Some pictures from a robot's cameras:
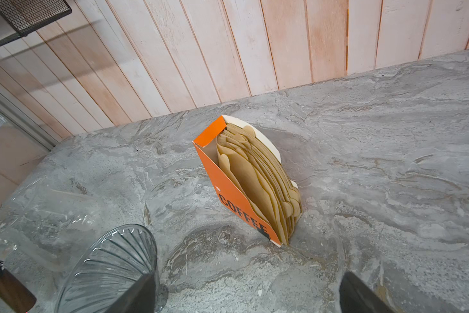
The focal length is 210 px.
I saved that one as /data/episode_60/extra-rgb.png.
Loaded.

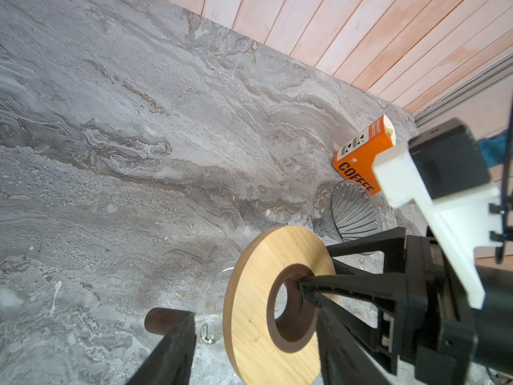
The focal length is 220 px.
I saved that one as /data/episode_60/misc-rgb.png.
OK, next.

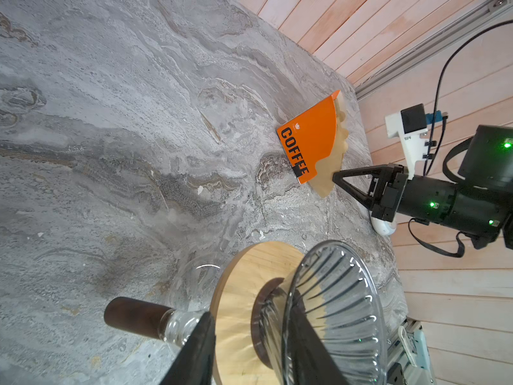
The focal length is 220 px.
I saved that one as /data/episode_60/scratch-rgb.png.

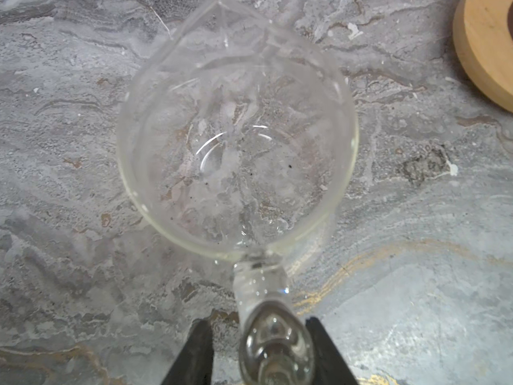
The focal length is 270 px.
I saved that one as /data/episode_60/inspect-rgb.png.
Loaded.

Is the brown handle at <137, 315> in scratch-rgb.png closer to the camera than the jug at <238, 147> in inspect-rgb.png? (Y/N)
Y.
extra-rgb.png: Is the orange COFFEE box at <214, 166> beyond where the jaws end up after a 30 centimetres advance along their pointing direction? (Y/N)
N.
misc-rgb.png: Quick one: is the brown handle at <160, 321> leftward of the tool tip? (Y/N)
Y.
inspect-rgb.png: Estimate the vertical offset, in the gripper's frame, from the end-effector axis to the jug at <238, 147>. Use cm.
Up 1.7 centimetres.
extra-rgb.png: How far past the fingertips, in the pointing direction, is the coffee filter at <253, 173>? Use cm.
14.8 centimetres.
